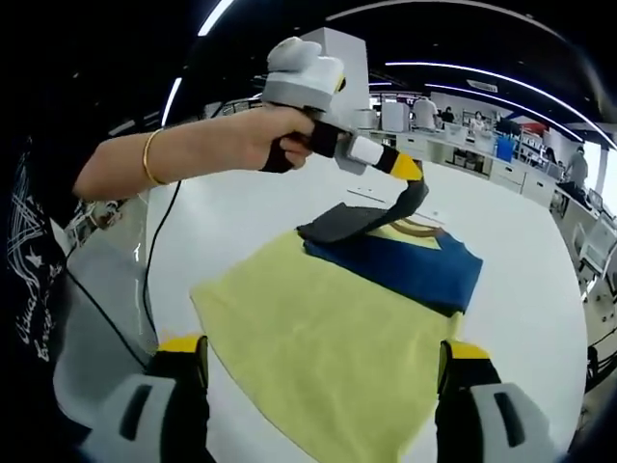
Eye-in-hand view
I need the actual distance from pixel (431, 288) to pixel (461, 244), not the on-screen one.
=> 15.4 cm
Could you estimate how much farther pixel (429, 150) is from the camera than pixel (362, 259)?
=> 160.8 cm
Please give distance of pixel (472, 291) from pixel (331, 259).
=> 24.0 cm
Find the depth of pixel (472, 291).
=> 24.1 cm
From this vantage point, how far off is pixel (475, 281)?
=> 25.5 cm
